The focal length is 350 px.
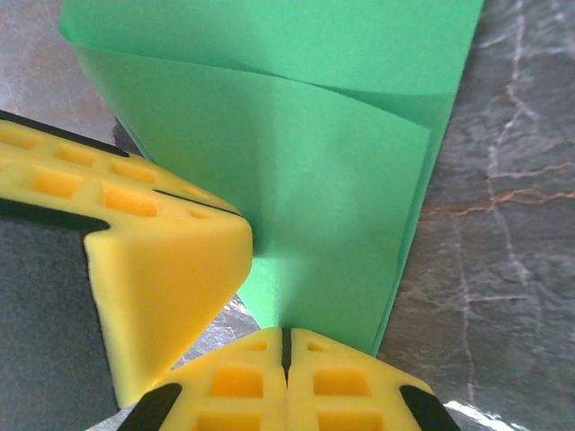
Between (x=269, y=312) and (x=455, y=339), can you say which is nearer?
(x=455, y=339)

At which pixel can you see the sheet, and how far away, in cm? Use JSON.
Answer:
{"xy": [341, 197], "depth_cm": 6.9}

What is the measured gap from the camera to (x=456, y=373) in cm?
7.2

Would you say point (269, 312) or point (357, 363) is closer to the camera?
point (357, 363)

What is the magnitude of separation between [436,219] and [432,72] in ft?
0.083

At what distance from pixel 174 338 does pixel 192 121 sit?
47 mm

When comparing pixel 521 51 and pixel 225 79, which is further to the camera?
pixel 225 79

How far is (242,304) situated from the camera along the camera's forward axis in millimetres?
99

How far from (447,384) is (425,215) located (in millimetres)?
39

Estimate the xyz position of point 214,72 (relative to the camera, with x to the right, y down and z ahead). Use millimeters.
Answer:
(-16, -29, 72)

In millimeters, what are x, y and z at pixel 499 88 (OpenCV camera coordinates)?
(31, -19, 52)

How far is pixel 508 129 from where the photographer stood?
0.174 ft

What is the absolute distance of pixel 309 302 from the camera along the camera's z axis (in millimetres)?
83

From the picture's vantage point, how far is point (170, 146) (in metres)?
0.086

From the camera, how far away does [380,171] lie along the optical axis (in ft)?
0.208

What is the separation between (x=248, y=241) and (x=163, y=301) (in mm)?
25

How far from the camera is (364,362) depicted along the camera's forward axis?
70mm

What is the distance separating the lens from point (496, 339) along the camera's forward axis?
6.6cm
